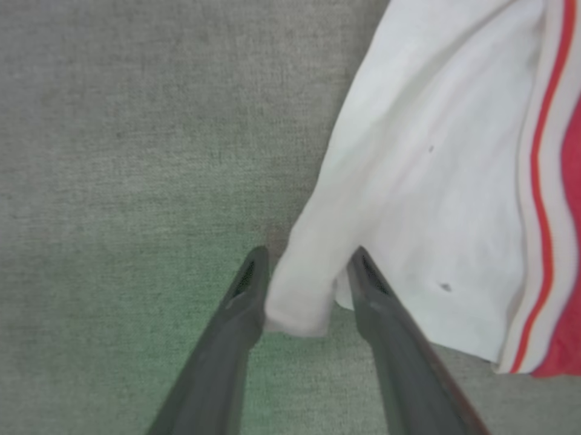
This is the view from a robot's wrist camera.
Question: What distance is the spot at pixel column 141, row 72 from the camera at? Answer in centimetres. Just the number.
Answer: 10.7

Question: What distance is the spot at pixel column 454, row 191 from the camera at? Answer in centimetres. Just the number.
Answer: 10.4

Question: What distance is the spot at pixel column 342, row 153 from the camera at? Answer in centimetres. Just the number.
Answer: 10.5

Question: What distance is the spot at pixel column 163, row 212 from the camera at? Answer in centimetres. Just the number.
Answer: 10.8

Question: What distance is the spot at pixel column 257, row 228 from the camera at? Answer in centimetres. Just the number.
Answer: 10.8

Question: What distance is the spot at pixel column 527, row 415 from the camera at? Answer in centimetres. Just the number.
Answer: 11.4

Question: Could you tell me how far apart the spot at pixel column 454, row 191 and the spot at pixel column 342, row 153 really are? Answer in centimetres. Just the number.
Answer: 4.3

